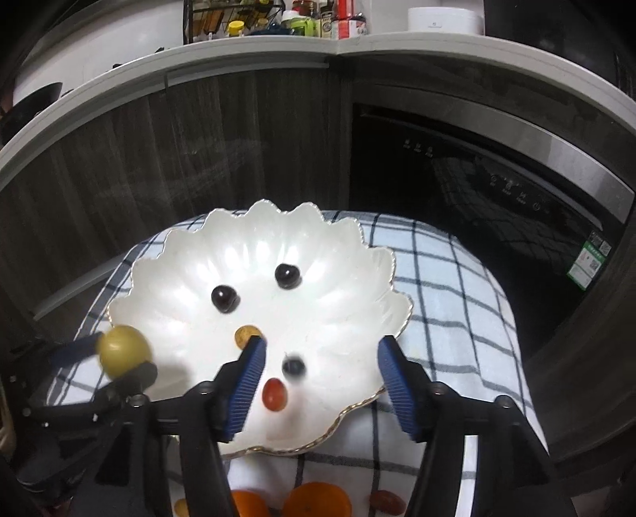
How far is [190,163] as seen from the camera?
412 mm

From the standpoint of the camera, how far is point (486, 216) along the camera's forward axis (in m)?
0.342

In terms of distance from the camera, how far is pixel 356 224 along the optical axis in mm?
261

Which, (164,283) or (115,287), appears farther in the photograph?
(115,287)

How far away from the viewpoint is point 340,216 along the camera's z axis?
389 millimetres

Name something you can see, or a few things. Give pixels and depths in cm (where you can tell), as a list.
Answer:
- green round fruit (124, 351)
- white scalloped bowl (191, 259): 27.5 cm
- black oven (477, 179): 32.7 cm
- red grape tomato (274, 394): 17.6 cm
- checked cloth (457, 302): 25.6 cm
- blueberry (294, 367): 20.0 cm

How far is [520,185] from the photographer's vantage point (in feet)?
0.853

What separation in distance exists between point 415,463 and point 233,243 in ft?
1.016

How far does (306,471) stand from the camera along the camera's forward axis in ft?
0.474

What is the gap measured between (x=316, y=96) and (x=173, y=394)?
61.2 cm

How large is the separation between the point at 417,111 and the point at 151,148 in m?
0.511

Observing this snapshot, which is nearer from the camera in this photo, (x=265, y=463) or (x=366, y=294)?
(x=265, y=463)

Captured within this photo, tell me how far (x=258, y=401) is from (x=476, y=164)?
1.446 ft

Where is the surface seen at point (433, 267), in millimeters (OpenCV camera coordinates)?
(146, -8, 299)

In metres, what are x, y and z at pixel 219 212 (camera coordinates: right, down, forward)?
(-0.133, -0.079, 0.292)

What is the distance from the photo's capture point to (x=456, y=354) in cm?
21.0

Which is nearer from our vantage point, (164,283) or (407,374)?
(407,374)

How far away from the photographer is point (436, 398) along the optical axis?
0.218ft
